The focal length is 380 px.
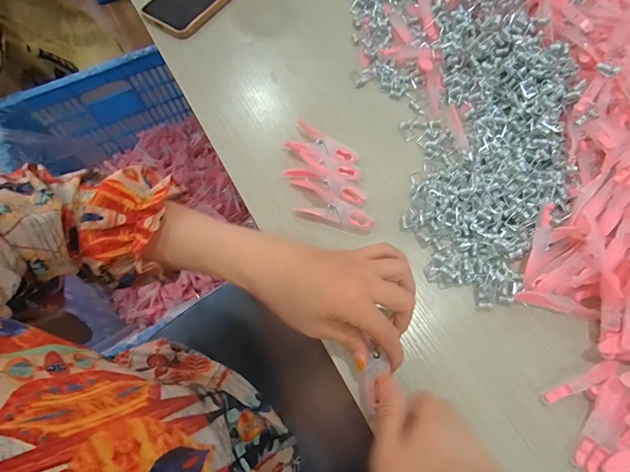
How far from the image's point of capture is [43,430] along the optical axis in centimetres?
19.9

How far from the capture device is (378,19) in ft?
1.563

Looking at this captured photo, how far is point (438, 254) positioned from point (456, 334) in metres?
0.076

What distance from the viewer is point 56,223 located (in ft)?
0.992

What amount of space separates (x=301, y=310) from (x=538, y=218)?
0.237 meters

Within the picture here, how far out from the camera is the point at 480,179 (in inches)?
14.85

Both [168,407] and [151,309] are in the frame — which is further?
[151,309]

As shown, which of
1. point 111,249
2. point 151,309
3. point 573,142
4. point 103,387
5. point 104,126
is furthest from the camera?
point 104,126

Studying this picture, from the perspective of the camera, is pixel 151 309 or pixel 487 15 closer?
pixel 487 15

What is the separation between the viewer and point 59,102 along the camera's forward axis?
36.94 inches

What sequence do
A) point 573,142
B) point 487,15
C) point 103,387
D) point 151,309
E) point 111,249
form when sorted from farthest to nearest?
point 151,309 → point 487,15 → point 573,142 → point 111,249 → point 103,387

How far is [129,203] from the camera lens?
321 mm

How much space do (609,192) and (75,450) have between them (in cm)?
45.8

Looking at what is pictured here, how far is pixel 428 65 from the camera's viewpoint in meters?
0.434

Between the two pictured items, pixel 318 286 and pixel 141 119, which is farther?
pixel 141 119

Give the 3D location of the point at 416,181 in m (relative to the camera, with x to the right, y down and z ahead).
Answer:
(0.108, -0.058, 0.394)

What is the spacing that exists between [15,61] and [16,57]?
12mm

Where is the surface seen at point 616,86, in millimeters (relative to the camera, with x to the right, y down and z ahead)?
(332, -165, 397)

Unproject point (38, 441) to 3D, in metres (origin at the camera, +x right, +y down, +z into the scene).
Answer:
(-0.132, 0.100, 0.194)

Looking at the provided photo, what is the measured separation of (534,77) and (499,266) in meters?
0.220

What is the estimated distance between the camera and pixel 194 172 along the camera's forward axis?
1039mm

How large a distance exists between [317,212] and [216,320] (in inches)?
10.45

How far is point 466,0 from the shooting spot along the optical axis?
456mm
